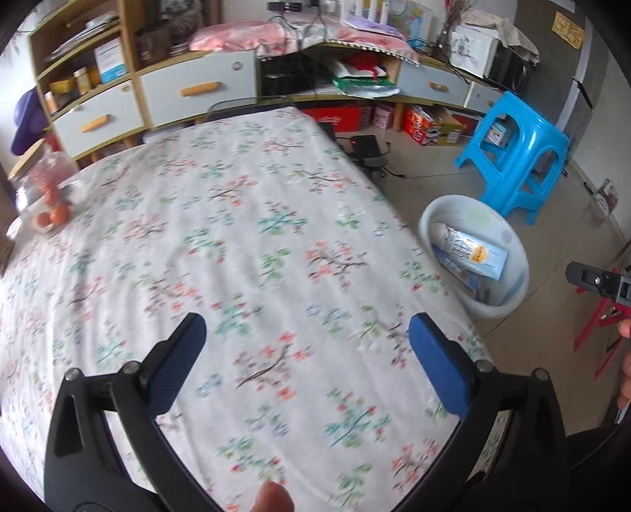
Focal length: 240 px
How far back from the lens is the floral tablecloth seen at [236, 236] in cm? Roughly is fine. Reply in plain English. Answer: Roughly 23 cm from the viewpoint.
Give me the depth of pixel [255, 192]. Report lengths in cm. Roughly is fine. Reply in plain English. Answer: 27 cm.
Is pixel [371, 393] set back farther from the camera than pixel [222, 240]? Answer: nope
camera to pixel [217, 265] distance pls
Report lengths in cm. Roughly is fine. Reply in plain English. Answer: I'd estimate 22 cm.
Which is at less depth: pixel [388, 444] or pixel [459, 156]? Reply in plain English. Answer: Pixel [388, 444] is nearer the lens.
